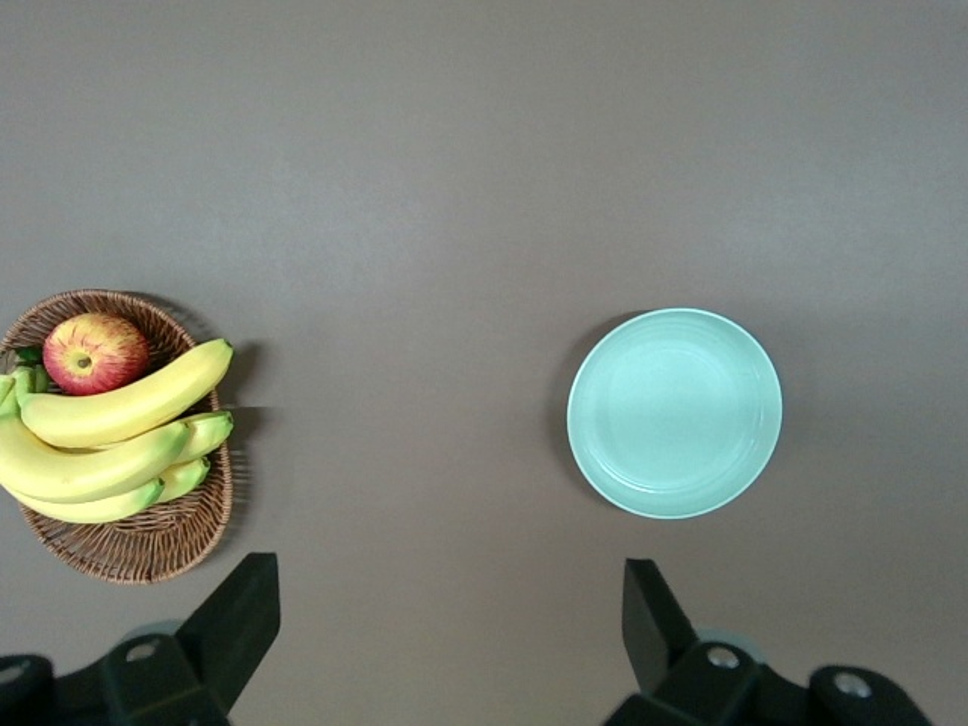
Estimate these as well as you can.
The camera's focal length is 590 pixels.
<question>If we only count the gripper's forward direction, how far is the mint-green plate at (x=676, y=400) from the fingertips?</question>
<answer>around 39.2 cm</answer>
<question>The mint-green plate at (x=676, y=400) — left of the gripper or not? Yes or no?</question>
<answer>no</answer>
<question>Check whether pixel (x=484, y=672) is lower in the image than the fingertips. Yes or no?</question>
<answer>yes</answer>
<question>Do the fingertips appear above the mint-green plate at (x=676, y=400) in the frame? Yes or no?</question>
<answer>no</answer>
